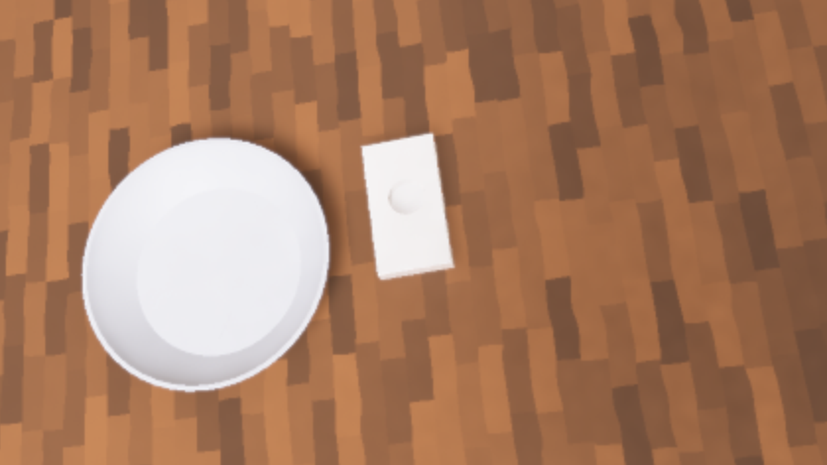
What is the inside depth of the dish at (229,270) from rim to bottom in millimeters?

18 millimetres

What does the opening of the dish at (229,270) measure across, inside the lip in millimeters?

113 millimetres

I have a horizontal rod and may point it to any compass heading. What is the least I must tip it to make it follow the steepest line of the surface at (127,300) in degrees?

44 deg

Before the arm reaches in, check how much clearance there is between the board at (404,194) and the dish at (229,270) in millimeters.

22 millimetres

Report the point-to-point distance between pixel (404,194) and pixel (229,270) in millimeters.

89 millimetres

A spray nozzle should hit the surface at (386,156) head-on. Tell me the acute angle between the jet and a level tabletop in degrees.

90 deg

